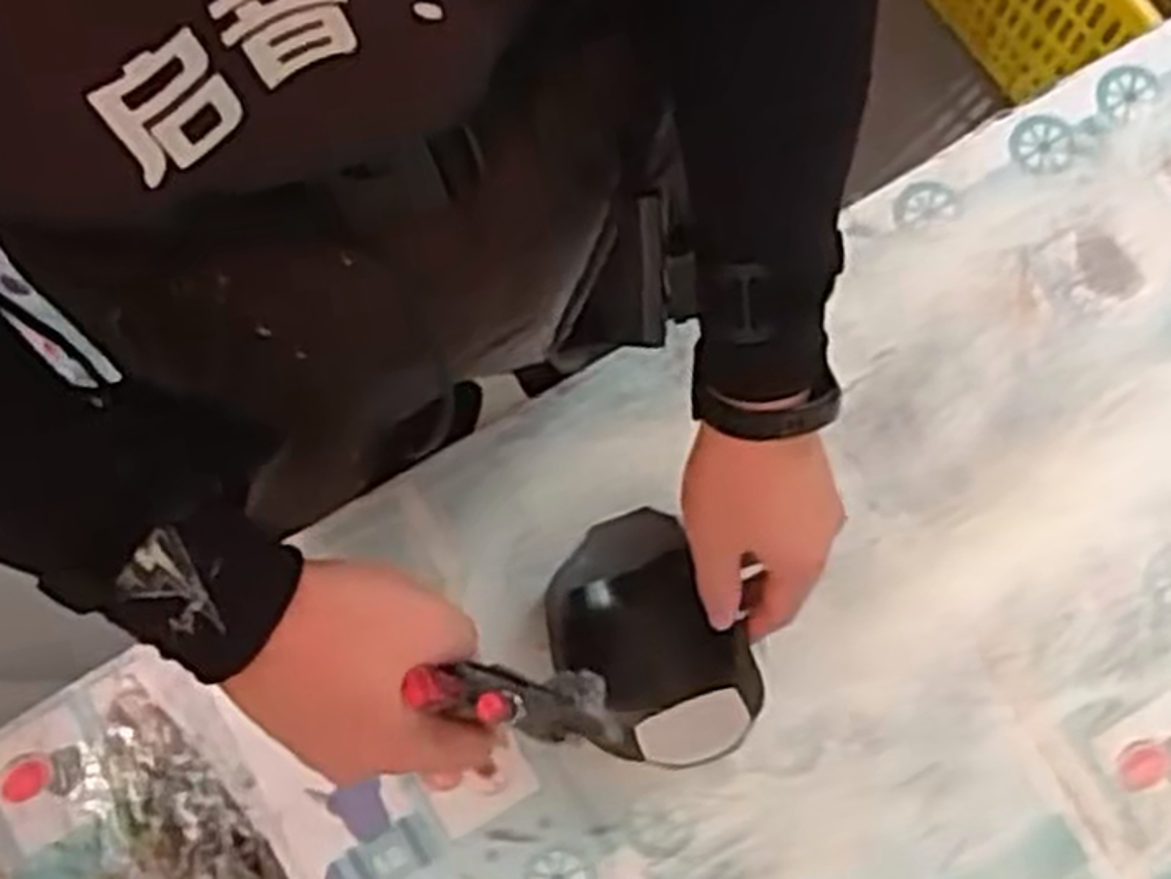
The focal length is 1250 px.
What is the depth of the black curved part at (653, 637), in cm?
69.6
